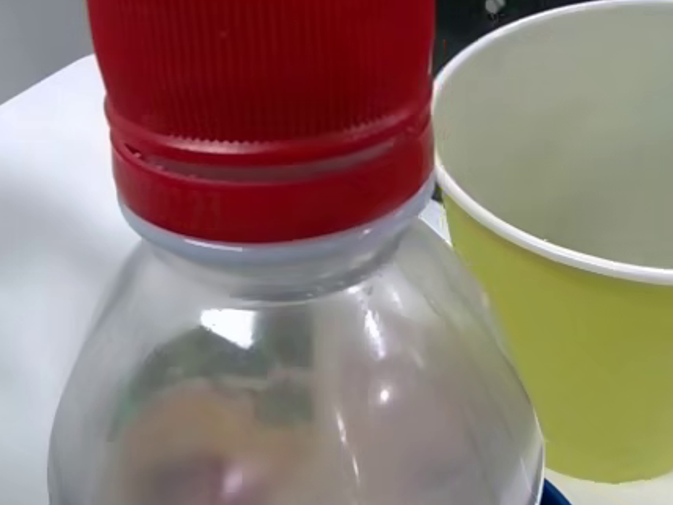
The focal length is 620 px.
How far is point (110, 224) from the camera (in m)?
0.672
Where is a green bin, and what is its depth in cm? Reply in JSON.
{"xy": [601, 368], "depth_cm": 28.4}
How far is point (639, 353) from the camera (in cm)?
26.2
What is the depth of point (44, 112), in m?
0.884
